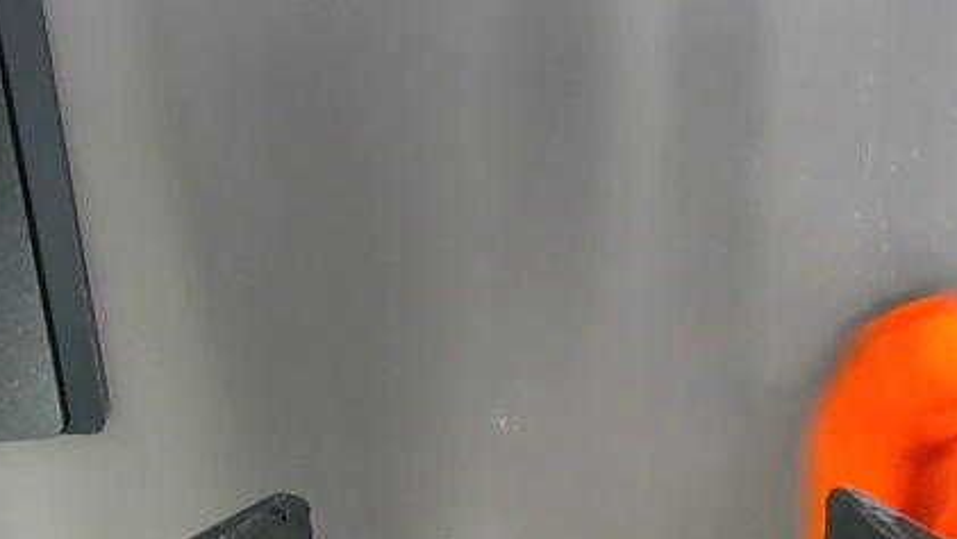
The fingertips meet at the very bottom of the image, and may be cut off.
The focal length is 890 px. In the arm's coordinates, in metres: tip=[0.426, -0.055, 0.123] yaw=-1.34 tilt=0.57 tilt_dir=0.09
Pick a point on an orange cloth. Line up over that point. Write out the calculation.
Orange cloth: pixel (946, 419)
Going straight down, the gripper lands at: (532, 358)
Error right in the picture ≈ 0.118 m
Error up in the picture ≈ -0.019 m
Picture right, in the arm's axes = (cos(yaw), sin(yaw)) = (cos(-1.34), sin(-1.34)) = (0.229, -0.973)
Picture up, in the arm's axes = (-sin(yaw), cos(yaw)) = (0.973, 0.229)
Move = error right × picture right + error up × picture up = 0.118 × (0.229, -0.973) + (-0.019) × (0.973, 0.229) = (0.009, -0.119) m
New position = tip + move = (0.426, -0.055) + (0.009, -0.119) = (0.435, -0.174) m
Distance to move = √(0.009² + (-0.119)²) = 0.119 m
Lined up to begin with (within 0.02 m)? 0.119 ≥ 0.02, so no
